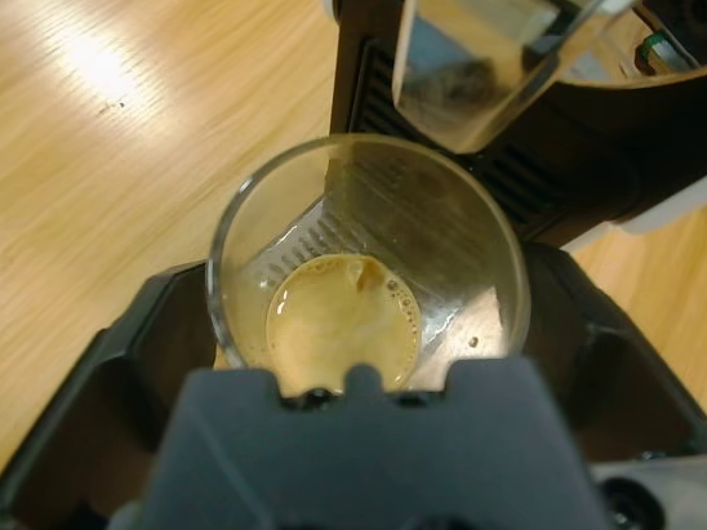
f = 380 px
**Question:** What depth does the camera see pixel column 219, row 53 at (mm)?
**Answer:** About 232 millimeters from the camera.

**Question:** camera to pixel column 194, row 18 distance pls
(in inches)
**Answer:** Pixel column 194, row 18 sits about 9.4 inches away.

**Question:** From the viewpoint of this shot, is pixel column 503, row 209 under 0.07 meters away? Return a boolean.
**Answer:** False

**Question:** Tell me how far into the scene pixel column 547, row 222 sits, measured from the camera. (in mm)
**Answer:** Depth: 107 millimeters.

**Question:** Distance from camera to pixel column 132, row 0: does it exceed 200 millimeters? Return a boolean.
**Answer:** True

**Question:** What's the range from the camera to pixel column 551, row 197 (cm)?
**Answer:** That's 10.0 centimeters.

